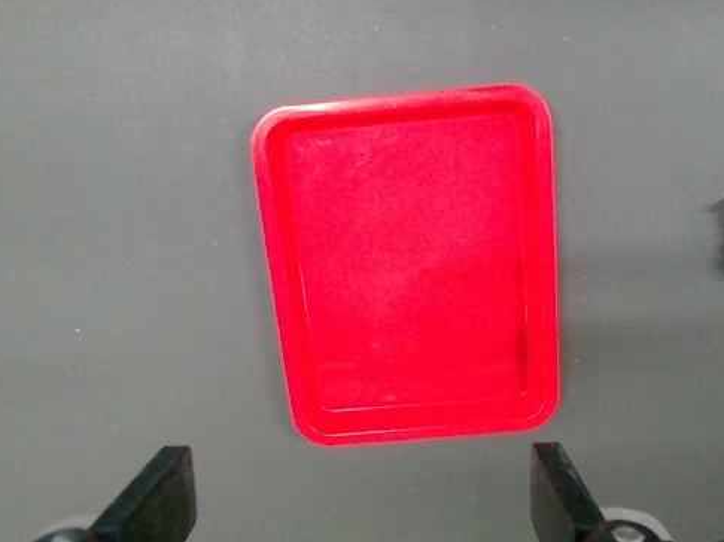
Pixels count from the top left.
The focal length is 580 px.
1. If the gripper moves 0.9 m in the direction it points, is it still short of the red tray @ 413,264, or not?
nope
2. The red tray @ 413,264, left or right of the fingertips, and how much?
Best guess: 2.2 cm to the right.
